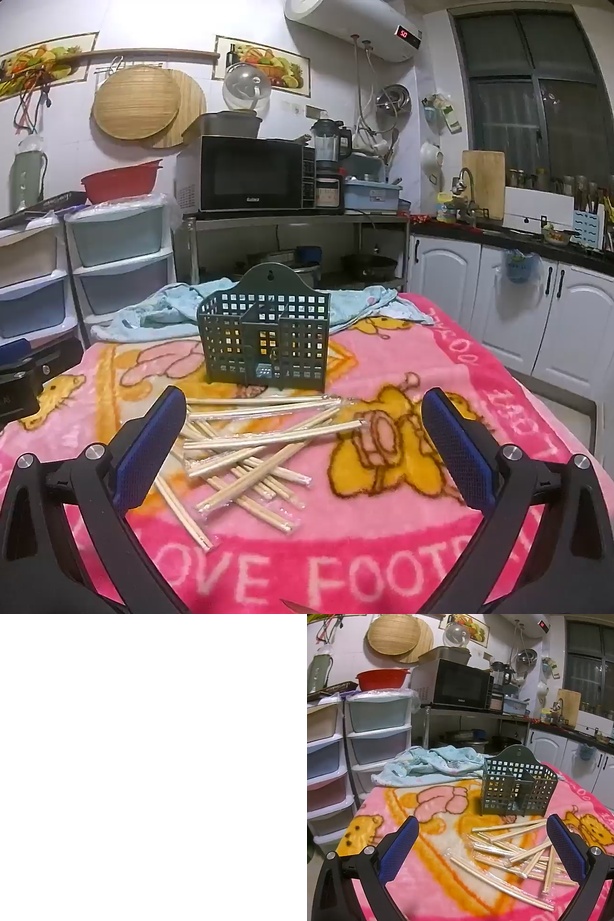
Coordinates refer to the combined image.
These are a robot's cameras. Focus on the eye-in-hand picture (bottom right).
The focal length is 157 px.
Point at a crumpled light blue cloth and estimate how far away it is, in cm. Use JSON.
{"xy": [430, 764], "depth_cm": 51.1}
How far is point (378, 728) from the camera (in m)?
0.590
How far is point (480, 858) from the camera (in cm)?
24.9
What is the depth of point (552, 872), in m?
0.208
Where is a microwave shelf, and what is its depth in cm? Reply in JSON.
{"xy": [463, 713], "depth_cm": 85.8}
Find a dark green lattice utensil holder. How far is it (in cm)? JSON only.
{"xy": [517, 783], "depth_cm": 34.1}
